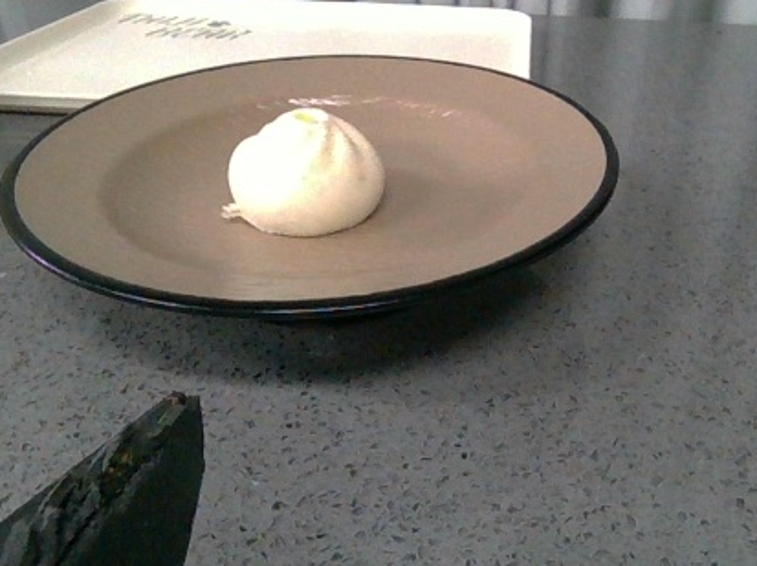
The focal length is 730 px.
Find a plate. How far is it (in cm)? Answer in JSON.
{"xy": [515, 163], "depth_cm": 30.0}
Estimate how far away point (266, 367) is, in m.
0.237
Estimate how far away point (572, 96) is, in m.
0.488
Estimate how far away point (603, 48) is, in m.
0.601
